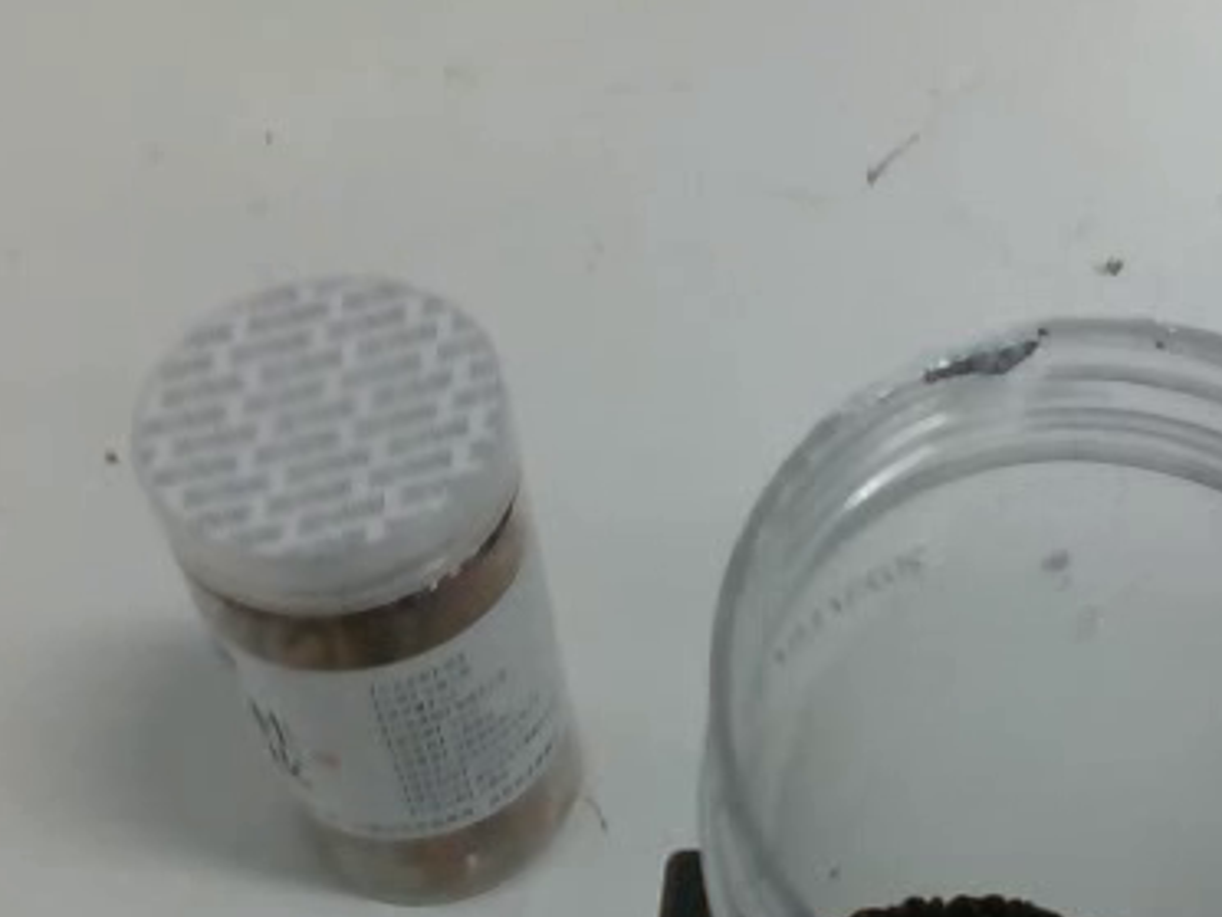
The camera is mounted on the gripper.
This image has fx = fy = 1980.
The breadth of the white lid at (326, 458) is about 6 centimetres.
